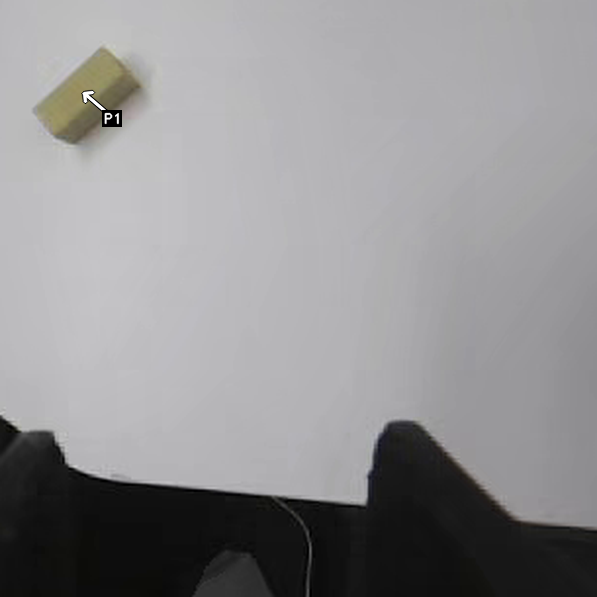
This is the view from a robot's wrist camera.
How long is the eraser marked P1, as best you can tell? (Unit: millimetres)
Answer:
31 mm.
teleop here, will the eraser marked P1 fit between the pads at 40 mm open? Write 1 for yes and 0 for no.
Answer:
1
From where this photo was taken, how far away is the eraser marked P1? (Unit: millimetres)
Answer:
303 mm.
